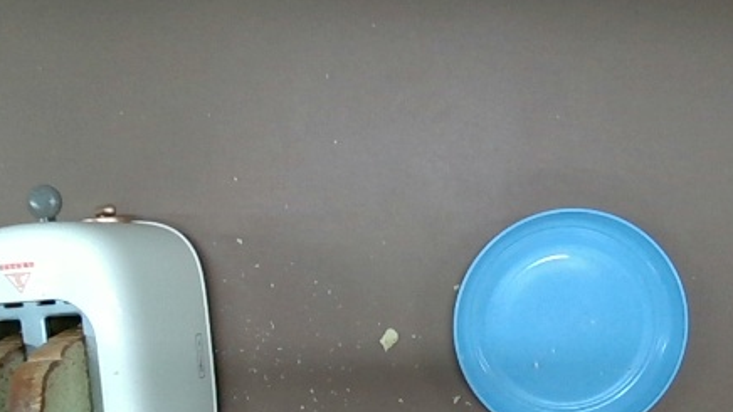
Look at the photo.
<question>the blue plate, width
[centimetres] Answer in a sentence.</question>
<answer>Side to side, the width of the blue plate is about 20.1cm.</answer>
<question>Compare the white toaster with the blue plate: which one is closer to the camera? Answer in a sentence.</question>
<answer>Measured from the camera, the closer of the white toaster and the blue plate is the white toaster.</answer>
